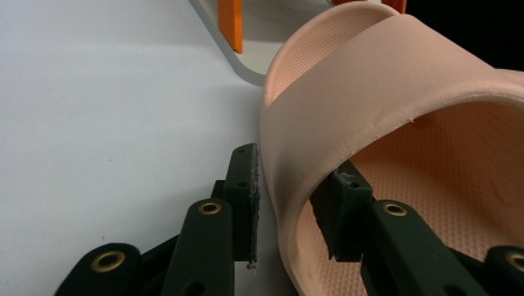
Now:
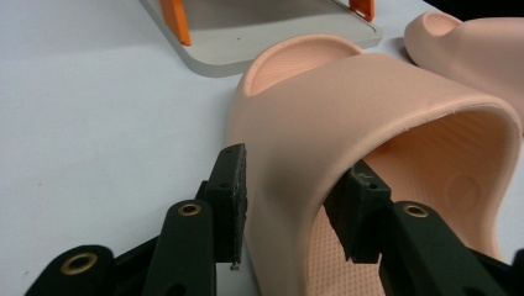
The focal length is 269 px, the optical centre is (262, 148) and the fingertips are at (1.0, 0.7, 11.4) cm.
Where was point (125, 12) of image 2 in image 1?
[180, 14]
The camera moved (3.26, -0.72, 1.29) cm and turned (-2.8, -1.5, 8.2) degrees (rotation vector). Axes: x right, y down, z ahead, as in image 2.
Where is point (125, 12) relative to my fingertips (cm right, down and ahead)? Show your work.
Match in image 1: (180, 14)
Lens distortion: small
Without the rotation = (180, 14) rotated by (2.8, 1.5, -8.2) degrees = (166, 11)
Parallax in x = 166 - 125 = 41 px
Pixels from centre = 166 - 262 = -96 px
Depth = (focal length × move right - pixels from centre × move ahead) / parallax = (269 × 3.26 - (-96) × 1.29) / 41 = (876.94 - (-123.84)) / 41 = 1000.78 / 41 = 24.4 cm
Right of the camera = (x - centre x) × depth / focal length = (125 - 262) × 24.4 / 269 = -12.4 cm
Down from the camera = (y - centre y) × depth / focal length = (12 - 148) × 24.4 / 269 = -12.3 cm
From the fingertips = (right, down, depth) - fingertips = (-12.4, -12.3, 24.4) - (1.0, 0.7, 11.4) = (-13.4, -13.0, 13.0) cm
Between the fingers? no
